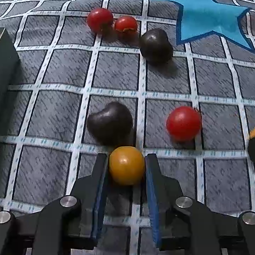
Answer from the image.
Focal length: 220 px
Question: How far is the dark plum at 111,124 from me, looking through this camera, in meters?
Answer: around 0.122 m

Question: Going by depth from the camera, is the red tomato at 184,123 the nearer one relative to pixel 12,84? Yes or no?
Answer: yes

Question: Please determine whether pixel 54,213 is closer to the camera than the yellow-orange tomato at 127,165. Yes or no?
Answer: yes

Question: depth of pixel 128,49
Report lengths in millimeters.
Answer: around 171 mm

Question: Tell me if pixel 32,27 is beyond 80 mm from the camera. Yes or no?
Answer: yes

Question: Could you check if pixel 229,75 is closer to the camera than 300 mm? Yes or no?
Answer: yes

